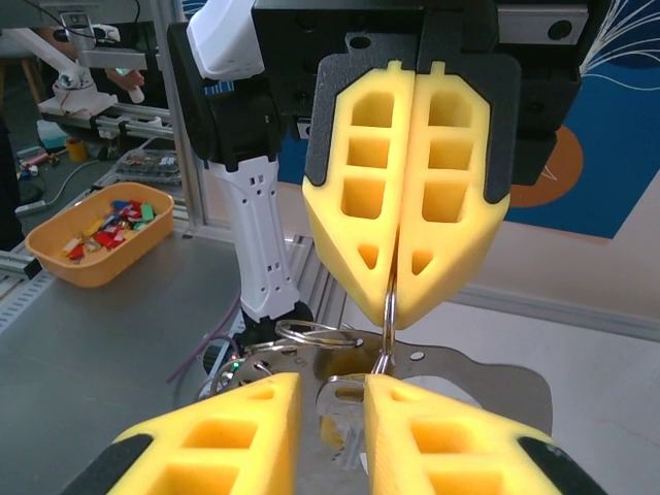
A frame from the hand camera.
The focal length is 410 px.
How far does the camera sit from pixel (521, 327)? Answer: 0.711 m
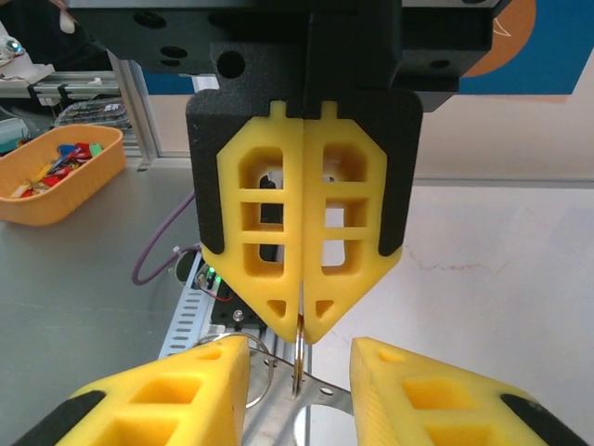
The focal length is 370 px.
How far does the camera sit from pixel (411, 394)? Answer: 0.071 m
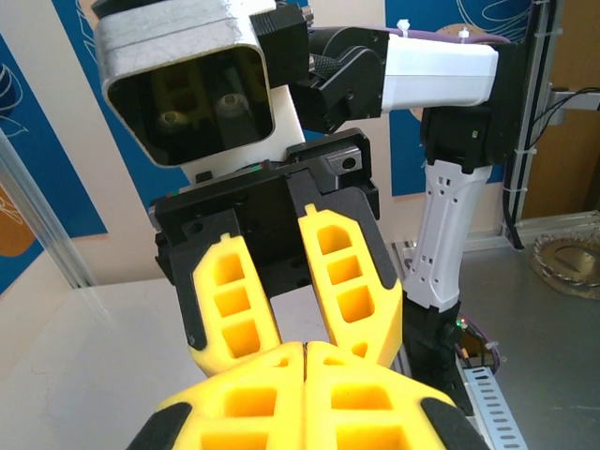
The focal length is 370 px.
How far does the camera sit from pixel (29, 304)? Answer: 0.788 m
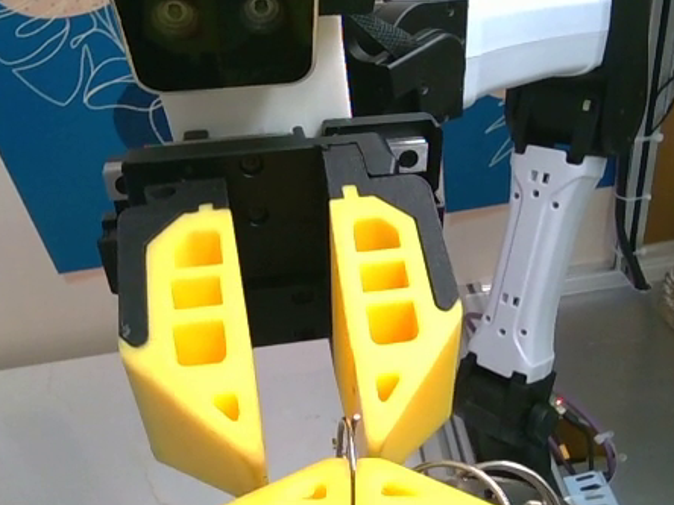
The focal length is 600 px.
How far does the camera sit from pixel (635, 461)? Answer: 0.588 m
